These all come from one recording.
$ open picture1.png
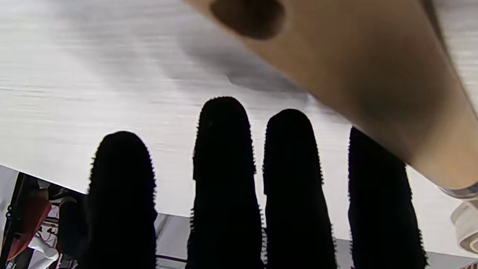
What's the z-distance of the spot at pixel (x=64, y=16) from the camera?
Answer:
Along the camera's viewing axis, the spot at pixel (x=64, y=16) is 112mm out.
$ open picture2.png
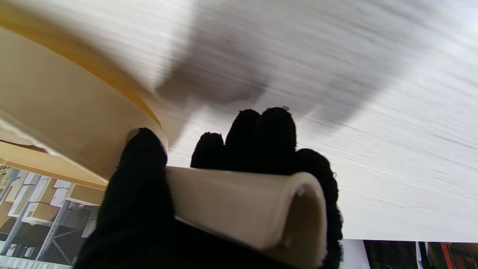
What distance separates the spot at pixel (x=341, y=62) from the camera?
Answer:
From the look of it, the spot at pixel (x=341, y=62) is 86mm from the camera.
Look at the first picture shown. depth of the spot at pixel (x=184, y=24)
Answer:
The distance from the camera to the spot at pixel (x=184, y=24) is 108mm.
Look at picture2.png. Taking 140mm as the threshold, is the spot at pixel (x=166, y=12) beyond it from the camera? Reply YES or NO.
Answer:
NO
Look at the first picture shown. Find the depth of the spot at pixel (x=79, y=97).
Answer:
The image puts the spot at pixel (x=79, y=97) at a depth of 169mm.
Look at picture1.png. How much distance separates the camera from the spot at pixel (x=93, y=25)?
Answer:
The image puts the spot at pixel (x=93, y=25) at a depth of 114mm.
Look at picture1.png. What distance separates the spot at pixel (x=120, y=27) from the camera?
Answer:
The estimated depth of the spot at pixel (x=120, y=27) from the camera is 114mm.
